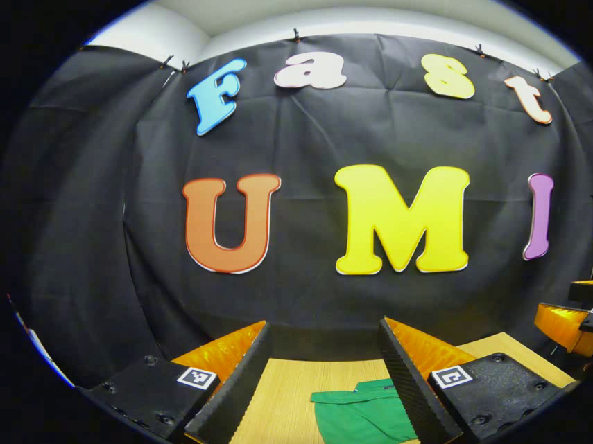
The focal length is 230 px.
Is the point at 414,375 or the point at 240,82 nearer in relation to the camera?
the point at 414,375

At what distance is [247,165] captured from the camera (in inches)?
16.80

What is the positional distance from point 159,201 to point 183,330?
395 mm

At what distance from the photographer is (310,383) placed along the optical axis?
0.392 m

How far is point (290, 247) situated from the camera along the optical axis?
0.414 meters

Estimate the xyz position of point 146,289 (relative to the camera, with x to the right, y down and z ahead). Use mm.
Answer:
(-440, 207, 502)

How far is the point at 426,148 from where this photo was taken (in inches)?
13.60

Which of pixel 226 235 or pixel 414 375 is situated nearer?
pixel 414 375

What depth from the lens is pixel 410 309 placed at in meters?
0.396

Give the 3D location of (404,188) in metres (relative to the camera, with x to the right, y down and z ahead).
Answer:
(0.195, -0.071, 0.365)

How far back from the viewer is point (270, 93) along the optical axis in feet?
1.411

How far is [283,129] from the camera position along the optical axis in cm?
41.3

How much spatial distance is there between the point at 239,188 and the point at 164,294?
394 mm

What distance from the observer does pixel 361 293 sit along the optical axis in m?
0.405

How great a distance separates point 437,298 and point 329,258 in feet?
0.884

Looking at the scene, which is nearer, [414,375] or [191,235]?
[414,375]

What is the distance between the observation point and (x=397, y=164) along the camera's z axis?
0.361 metres

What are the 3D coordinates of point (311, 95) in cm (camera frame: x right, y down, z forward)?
(2.0, -30.9, 40.6)

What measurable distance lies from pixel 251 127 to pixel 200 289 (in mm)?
420

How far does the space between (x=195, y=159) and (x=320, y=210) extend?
12.74 inches

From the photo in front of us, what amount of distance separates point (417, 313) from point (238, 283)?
0.396 metres
